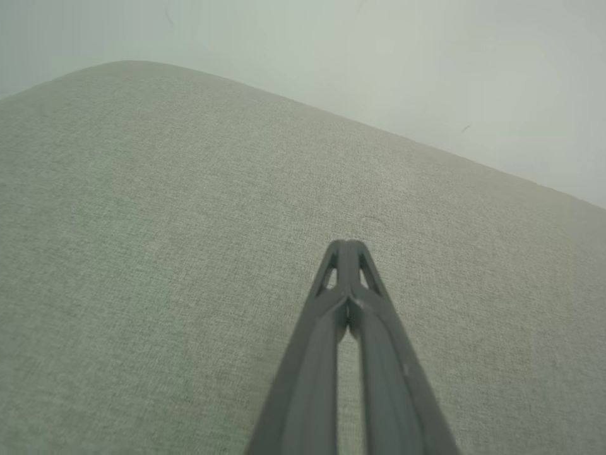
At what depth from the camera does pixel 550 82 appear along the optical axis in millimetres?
506

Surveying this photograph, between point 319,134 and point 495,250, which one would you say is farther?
point 319,134

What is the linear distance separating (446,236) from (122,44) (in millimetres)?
677

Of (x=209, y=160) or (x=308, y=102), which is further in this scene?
(x=308, y=102)

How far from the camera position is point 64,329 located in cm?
15.4

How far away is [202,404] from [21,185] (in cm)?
18.9

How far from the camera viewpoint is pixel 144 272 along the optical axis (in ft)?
0.59

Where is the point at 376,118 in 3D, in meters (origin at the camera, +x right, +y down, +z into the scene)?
(0.148, -0.219, 0.605)

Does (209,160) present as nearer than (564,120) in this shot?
Yes

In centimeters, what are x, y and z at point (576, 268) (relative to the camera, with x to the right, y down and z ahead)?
(26.0, 3.9, 25.8)

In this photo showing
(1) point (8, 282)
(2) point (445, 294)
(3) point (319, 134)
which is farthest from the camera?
(3) point (319, 134)

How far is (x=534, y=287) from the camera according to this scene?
0.23 metres

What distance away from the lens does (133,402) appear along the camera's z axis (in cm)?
13.7

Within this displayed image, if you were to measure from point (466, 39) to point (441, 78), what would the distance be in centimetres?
7.0

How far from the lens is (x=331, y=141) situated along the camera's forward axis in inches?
13.35

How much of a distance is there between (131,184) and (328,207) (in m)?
0.14

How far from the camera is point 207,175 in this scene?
0.25 meters

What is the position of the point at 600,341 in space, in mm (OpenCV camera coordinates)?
(230, 88, 202)

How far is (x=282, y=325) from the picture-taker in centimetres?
17.2

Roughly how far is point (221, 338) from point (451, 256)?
18.0cm

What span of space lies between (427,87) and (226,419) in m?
0.61

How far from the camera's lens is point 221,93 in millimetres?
384

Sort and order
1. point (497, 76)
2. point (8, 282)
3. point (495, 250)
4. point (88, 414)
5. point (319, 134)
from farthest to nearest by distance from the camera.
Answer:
1. point (497, 76)
2. point (319, 134)
3. point (495, 250)
4. point (8, 282)
5. point (88, 414)
